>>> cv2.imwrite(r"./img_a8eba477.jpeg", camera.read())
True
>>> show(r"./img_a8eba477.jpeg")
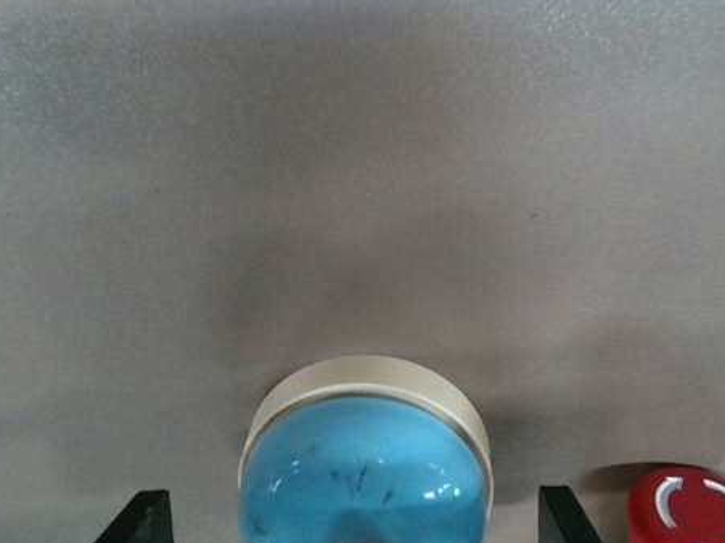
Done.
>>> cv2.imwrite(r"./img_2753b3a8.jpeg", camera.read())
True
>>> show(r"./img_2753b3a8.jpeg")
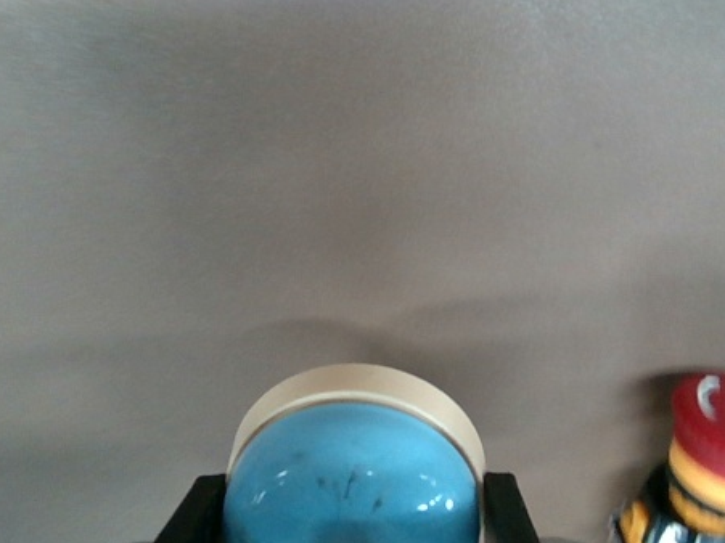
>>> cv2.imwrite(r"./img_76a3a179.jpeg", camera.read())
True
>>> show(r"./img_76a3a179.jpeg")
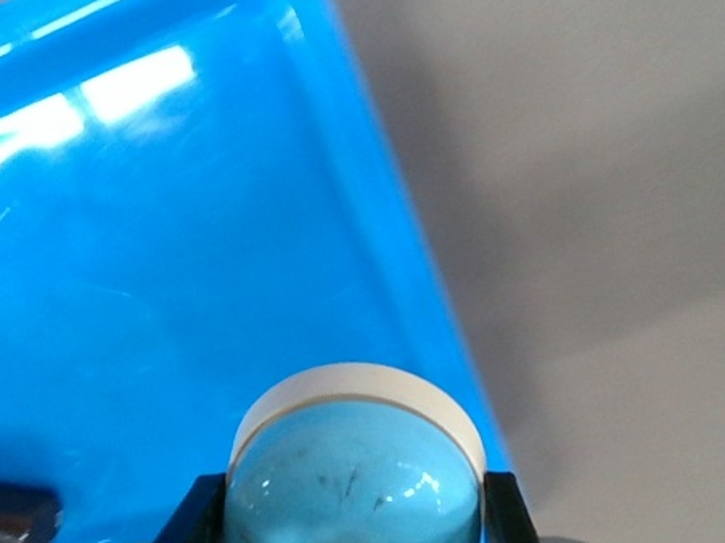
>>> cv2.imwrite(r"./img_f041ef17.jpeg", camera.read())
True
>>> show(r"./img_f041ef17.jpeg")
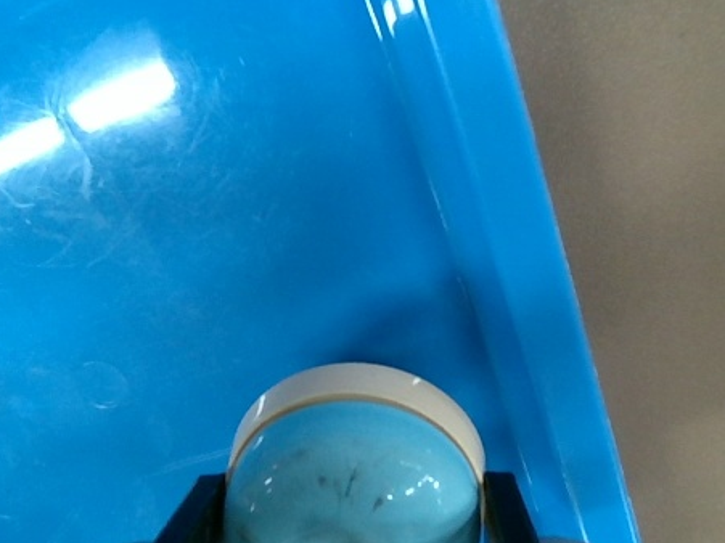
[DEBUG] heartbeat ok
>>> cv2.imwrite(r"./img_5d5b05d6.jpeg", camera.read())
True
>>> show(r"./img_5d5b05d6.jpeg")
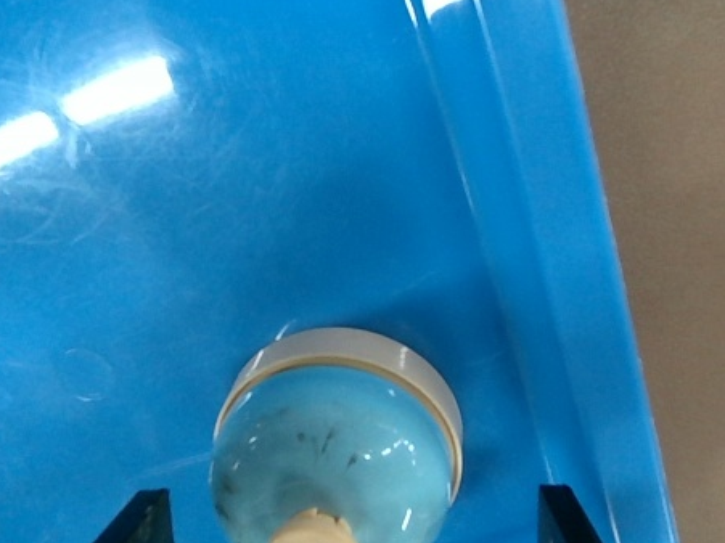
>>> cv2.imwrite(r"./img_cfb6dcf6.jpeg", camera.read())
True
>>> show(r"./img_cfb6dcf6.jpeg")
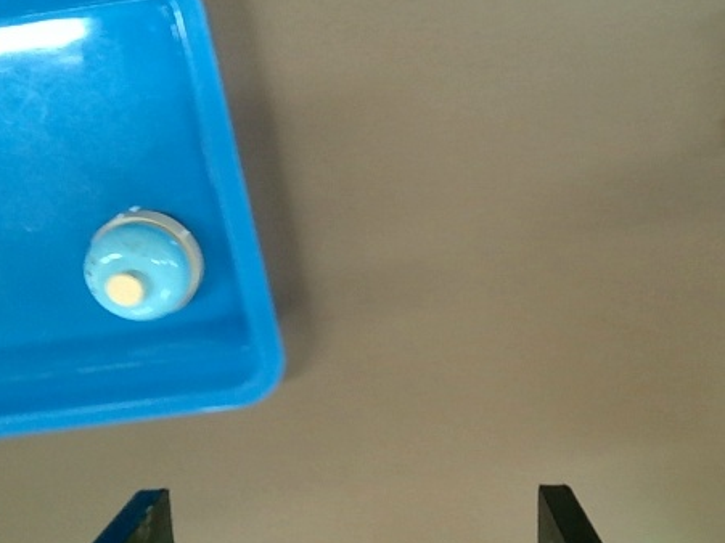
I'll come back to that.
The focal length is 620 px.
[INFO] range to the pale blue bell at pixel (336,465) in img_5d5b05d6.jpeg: 13.3 cm.
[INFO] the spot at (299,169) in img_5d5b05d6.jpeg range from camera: 14.6 cm.
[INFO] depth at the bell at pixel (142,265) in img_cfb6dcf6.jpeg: 35.0 cm.
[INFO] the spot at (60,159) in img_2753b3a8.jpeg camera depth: 17.1 cm.
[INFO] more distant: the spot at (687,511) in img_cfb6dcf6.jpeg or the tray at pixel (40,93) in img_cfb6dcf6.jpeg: The spot at (687,511) in img_cfb6dcf6.jpeg.
